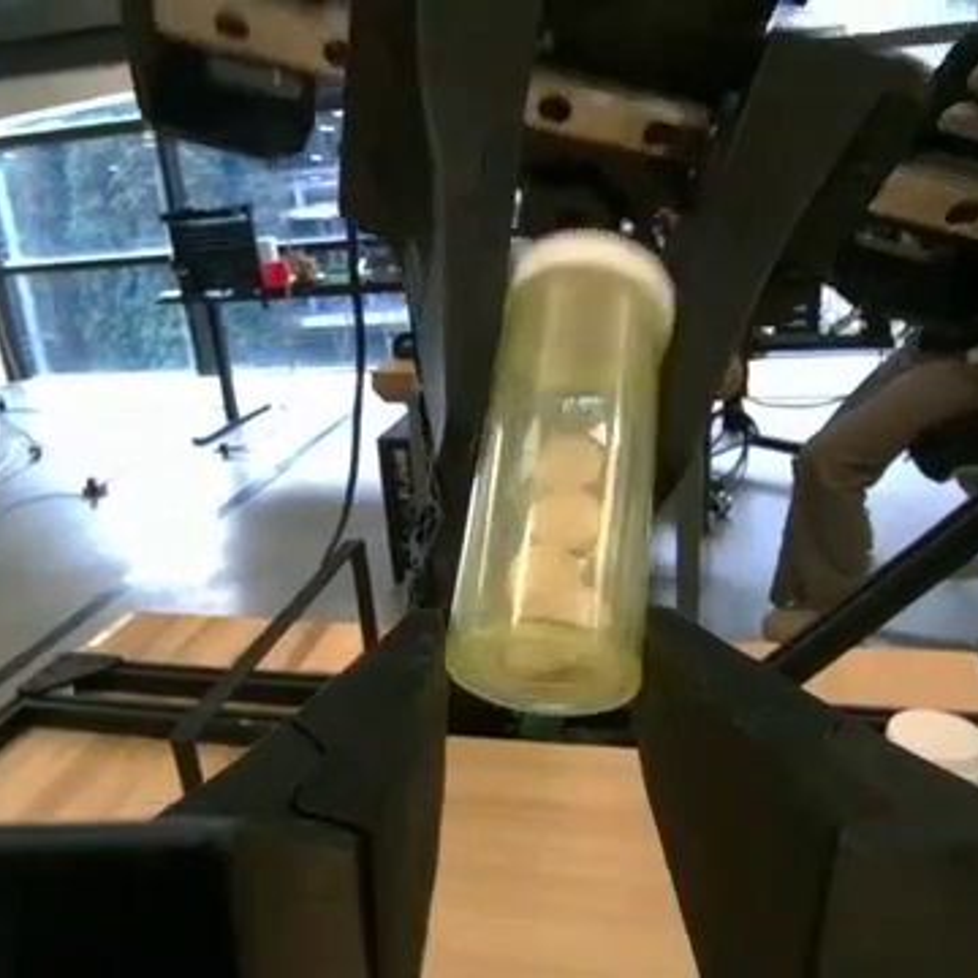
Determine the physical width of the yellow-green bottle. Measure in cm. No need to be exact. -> Roughly 2 centimeters.
